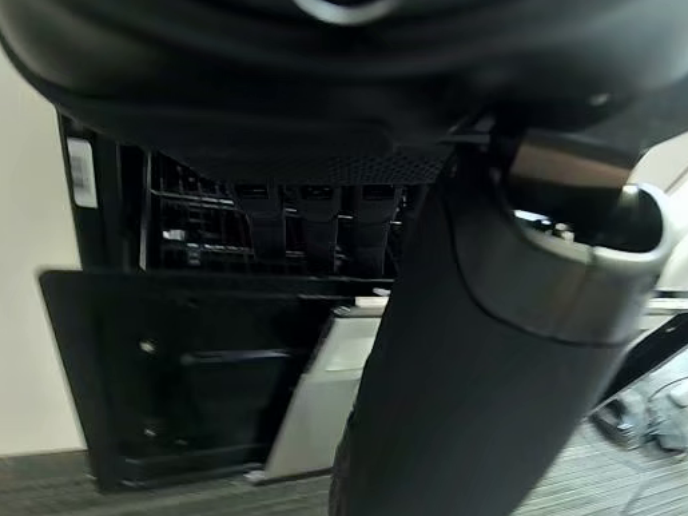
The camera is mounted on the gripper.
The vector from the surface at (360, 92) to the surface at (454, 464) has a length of 7.2 cm.
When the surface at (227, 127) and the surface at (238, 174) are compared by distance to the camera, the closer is the surface at (227, 127).
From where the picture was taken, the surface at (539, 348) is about 6.8 cm away.
